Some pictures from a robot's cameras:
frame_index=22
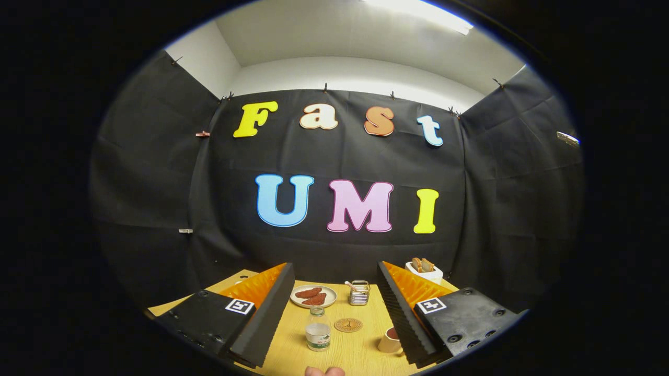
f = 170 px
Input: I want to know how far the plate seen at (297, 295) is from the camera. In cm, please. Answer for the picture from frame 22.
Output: The camera sees the plate seen at (297, 295) at a depth of 59 cm.
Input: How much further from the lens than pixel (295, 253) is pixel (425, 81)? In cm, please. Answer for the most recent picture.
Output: Pixel (425, 81) is more remote from the camera than pixel (295, 253) by 33 cm.
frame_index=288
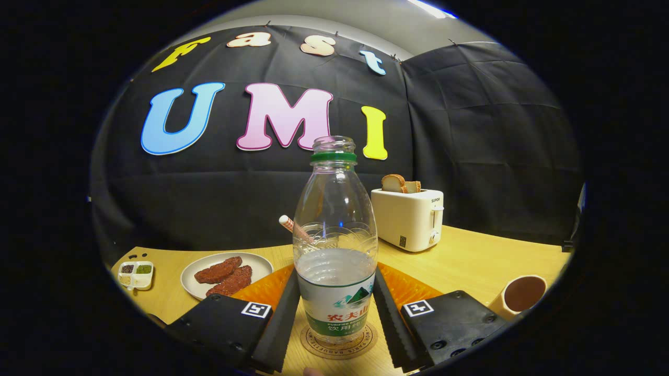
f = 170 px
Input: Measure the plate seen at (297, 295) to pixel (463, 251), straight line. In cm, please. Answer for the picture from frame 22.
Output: Between the plate seen at (297, 295) and pixel (463, 251), the distance is 106 cm.
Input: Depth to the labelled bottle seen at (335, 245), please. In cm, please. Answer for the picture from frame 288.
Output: Measured from the camera, the labelled bottle seen at (335, 245) is 10 cm away.
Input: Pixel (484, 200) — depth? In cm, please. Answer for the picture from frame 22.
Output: From where the picture was taken, pixel (484, 200) is about 82 cm away.
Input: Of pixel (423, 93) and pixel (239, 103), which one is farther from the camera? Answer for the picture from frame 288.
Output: Of the pair pixel (239, 103) and pixel (423, 93), the one farther out is pixel (423, 93).
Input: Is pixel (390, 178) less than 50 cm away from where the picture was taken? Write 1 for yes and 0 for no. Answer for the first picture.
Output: 0
